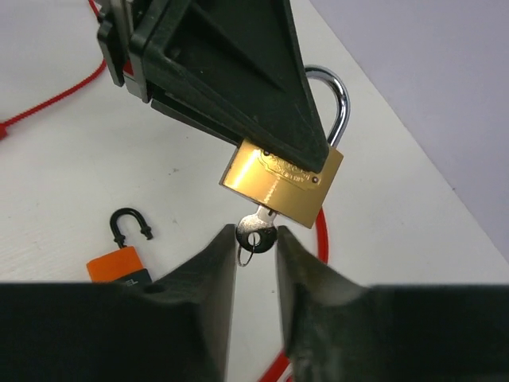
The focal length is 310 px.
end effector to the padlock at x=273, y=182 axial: 0.8cm
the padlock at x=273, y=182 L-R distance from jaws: right by 0.7cm
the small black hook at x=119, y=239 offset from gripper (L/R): left by 12.8cm
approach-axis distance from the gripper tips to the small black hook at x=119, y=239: 7.2cm
